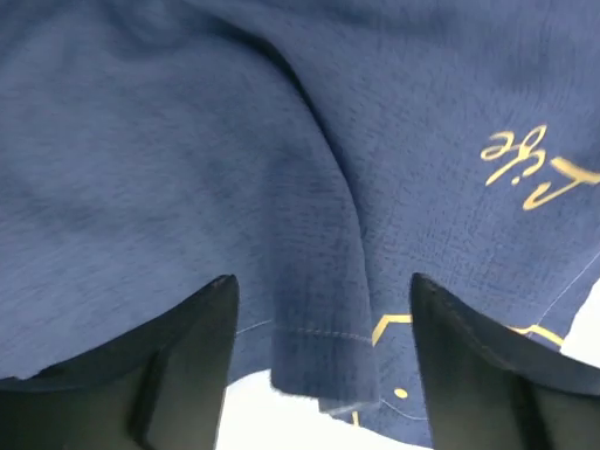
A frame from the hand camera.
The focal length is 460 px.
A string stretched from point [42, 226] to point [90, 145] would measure 40 mm.
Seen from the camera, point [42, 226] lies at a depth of 194 mm.
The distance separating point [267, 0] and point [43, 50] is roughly 90 mm.
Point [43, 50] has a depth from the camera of 182 mm.
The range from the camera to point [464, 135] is 200 mm.
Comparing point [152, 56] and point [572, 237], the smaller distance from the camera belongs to point [152, 56].
